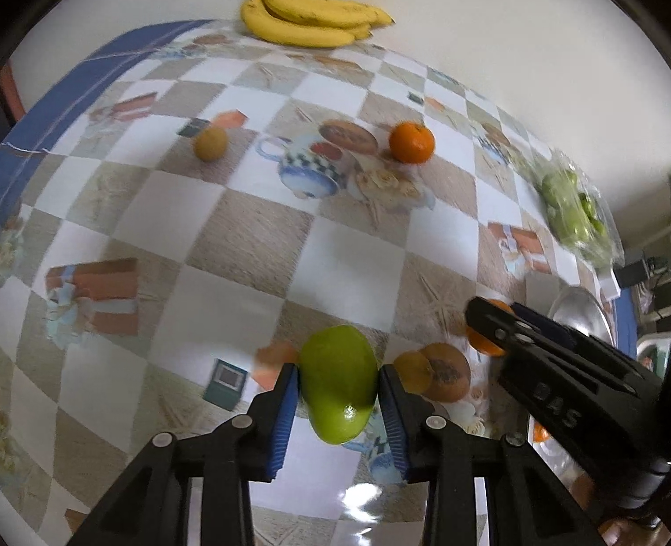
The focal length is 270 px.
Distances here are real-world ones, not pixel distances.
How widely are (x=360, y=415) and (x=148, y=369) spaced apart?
119 millimetres

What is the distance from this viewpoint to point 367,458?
0.428 feet

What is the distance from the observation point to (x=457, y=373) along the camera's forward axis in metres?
0.164

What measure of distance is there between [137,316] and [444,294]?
203 millimetres

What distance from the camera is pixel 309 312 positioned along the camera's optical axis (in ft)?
0.510

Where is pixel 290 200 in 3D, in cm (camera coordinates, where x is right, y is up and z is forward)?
(-3.1, 5.0, 17.9)

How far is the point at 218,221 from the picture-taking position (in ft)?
0.532

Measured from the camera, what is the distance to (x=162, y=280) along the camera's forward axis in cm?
14.0

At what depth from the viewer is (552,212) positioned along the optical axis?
26.1 centimetres

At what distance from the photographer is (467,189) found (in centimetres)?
23.1

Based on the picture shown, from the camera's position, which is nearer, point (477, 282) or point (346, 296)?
point (346, 296)

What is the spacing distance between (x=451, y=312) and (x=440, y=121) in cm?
22.7

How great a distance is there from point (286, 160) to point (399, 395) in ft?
0.576

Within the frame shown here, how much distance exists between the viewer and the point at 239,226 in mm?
164

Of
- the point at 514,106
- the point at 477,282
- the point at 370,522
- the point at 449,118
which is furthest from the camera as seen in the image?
the point at 514,106

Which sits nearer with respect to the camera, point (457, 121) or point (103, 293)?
point (103, 293)

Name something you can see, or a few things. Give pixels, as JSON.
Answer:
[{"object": "bagged green fruit", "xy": [569, 209]}, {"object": "steel pan", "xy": [578, 311]}]

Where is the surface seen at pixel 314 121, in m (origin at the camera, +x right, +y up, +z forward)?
(-0.018, 0.135, 0.214)
